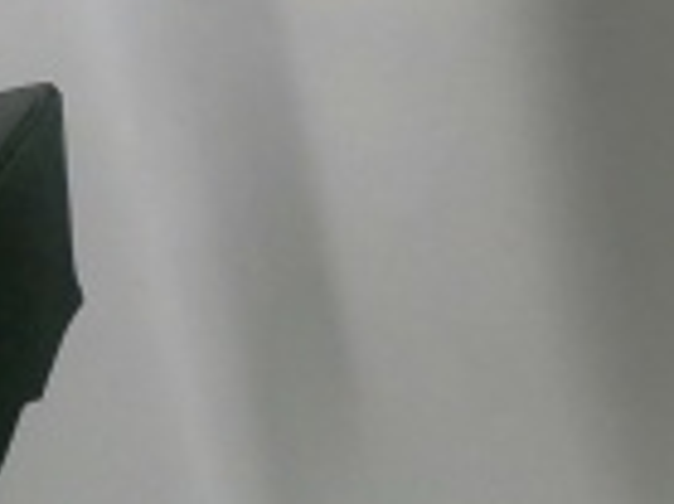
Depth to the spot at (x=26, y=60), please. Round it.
Maybe 16 cm.
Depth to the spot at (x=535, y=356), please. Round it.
Maybe 19 cm.
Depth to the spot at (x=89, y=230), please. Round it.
Maybe 17 cm.
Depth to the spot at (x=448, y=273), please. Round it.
Maybe 18 cm.
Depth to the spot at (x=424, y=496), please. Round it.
Maybe 19 cm.
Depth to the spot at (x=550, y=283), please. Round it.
Maybe 19 cm.
